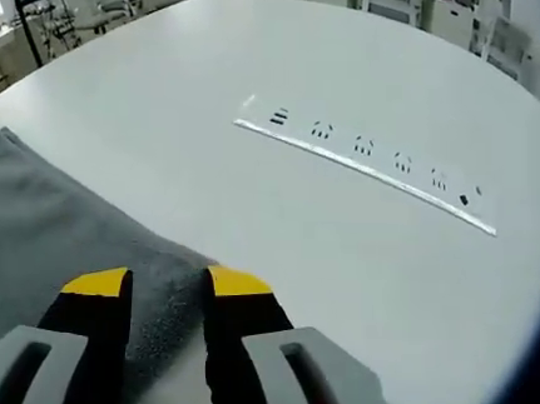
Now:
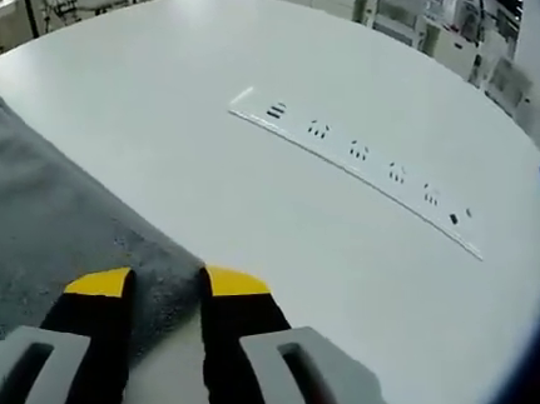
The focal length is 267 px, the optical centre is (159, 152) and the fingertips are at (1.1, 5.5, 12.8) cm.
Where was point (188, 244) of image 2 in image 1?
[207, 253]
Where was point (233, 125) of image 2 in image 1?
[238, 136]
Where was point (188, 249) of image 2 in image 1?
[207, 256]
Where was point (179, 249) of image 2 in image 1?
[197, 256]
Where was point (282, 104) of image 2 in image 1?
[284, 109]
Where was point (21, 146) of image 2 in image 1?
[42, 182]
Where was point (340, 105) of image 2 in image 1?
[340, 100]
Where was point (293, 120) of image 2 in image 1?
[296, 124]
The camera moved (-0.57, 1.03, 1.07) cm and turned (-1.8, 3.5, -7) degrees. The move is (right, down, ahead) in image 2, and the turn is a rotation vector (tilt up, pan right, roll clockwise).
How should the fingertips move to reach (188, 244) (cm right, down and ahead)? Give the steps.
In image 1: (207, 253)
Lens distortion: too large to triangulate
Depth: about 14.4 cm
Right of the camera: about 1.6 cm
Down from the camera: about 5.2 cm
From the fingertips = (right, down, depth) - fingertips = (1.6, 5.2, 14.4) - (1.1, 5.5, 12.8) = (0.5, -0.3, 1.6) cm
Is that point where the fingertips would close? no
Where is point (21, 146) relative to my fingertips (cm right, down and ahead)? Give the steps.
In image 1: (42, 182)
Lens distortion: too large to triangulate
Depth: about 22.0 cm
Right of the camera: about -12.6 cm
Down from the camera: about -0.5 cm
From the fingertips = (right, down, depth) - fingertips = (-12.6, -0.5, 22.0) - (1.1, 5.5, 12.8) = (-13.7, -6.0, 9.2) cm
Is that point where the fingertips would close? no
